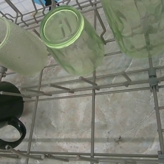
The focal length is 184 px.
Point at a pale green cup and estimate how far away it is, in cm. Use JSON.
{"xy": [12, 45], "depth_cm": 26.6}
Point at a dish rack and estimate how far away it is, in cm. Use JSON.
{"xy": [93, 116], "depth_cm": 30.0}
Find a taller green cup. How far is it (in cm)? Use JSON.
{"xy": [133, 8], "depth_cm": 18.1}
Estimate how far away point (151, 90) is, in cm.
24.8
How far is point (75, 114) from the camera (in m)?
0.322
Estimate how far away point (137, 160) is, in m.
0.246
